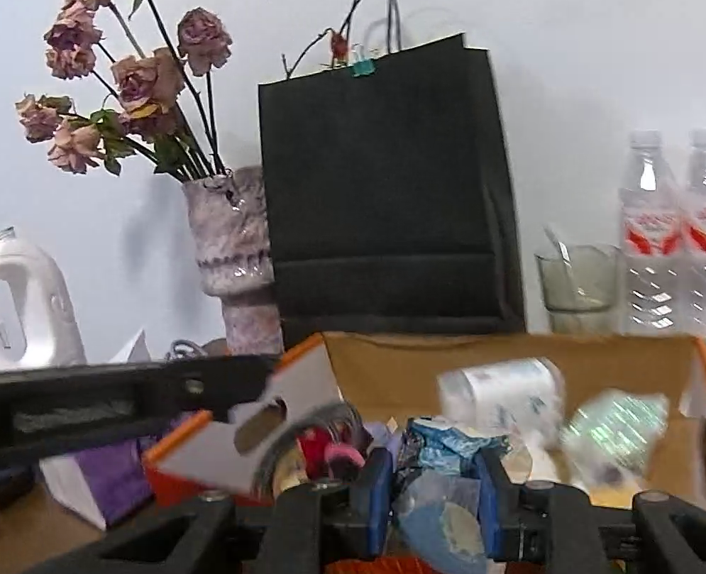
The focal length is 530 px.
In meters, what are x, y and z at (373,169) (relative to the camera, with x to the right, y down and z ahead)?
(0.018, -0.116, 0.512)

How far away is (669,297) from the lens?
44.8 centimetres

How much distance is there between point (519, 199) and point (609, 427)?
327 mm

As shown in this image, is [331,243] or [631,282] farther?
[331,243]

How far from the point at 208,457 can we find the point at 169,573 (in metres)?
0.309

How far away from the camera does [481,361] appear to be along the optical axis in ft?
1.363

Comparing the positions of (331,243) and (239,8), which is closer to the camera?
(331,243)

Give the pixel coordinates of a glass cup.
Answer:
(577, 279)

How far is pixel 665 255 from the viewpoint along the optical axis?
43.4 cm

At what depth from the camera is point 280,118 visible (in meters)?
0.550

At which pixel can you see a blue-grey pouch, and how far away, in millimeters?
[442, 517], 107 millimeters

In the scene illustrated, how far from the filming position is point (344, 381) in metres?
0.491

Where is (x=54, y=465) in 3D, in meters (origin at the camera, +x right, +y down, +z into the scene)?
(-0.249, 0.135, 0.363)

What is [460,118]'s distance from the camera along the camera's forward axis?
1.472 ft

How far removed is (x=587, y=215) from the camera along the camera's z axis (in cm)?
51.9

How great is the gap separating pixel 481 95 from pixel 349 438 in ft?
1.079

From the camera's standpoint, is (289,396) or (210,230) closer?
(289,396)

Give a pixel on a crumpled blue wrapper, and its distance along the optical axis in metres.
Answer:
(449, 439), 0.134 metres

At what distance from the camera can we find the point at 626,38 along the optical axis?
443 mm

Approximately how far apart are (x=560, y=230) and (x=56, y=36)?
1.982 feet
